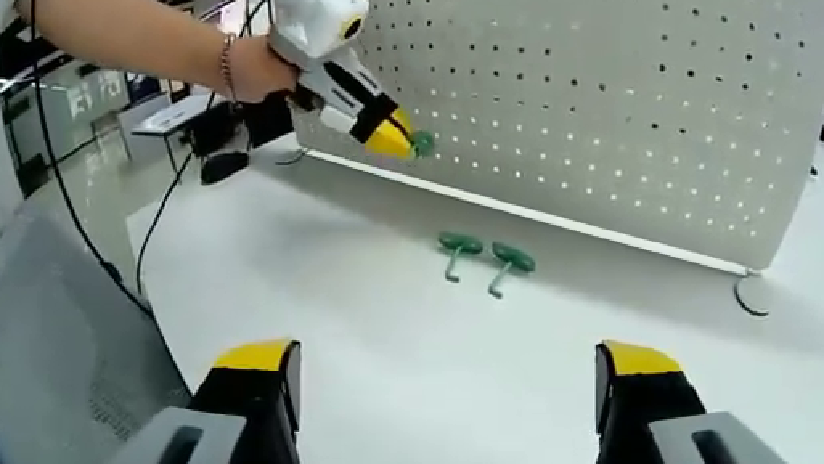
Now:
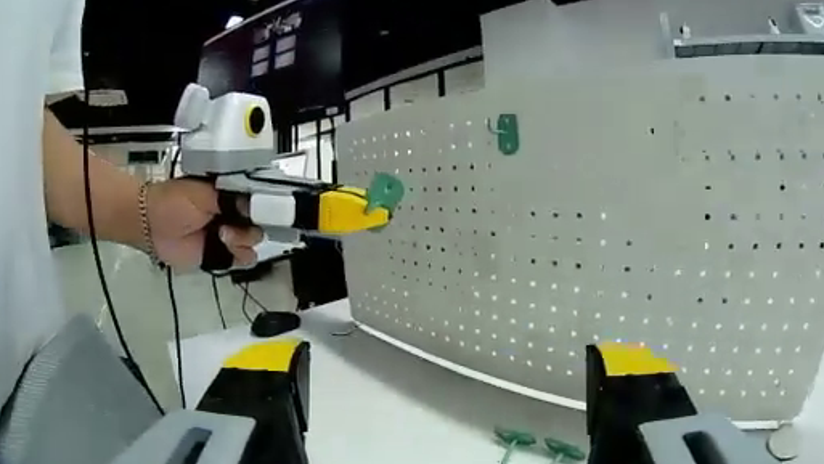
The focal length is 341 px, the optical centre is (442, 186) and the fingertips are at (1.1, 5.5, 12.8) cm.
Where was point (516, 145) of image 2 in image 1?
out of view
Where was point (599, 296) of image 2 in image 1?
[545, 109]
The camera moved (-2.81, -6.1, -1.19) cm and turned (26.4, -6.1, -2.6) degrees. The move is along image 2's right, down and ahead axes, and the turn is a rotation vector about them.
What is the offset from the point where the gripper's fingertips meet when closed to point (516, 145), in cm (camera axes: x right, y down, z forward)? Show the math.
Match in image 1: out of view, so can't triangulate
Depth by eye: about 35.8 cm
Right of the camera: about 7.9 cm
Down from the camera: about -4.5 cm
From the fingertips = (right, down, depth) - fingertips = (7.9, -4.5, 35.8) - (1.1, 5.5, 12.8) = (6.8, -10.0, 23.0) cm
Between the fingers? no
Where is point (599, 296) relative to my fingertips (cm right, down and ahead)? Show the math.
Match in image 1: (545, 109)
Lens distortion: too large to triangulate
Depth by eye: about 30.4 cm
Right of the camera: about 15.8 cm
Down from the camera: about 11.0 cm
From the fingertips = (right, down, depth) - fingertips = (15.8, 11.0, 30.4) - (1.1, 5.5, 12.8) = (14.7, 5.5, 17.6) cm
Between the fingers? no
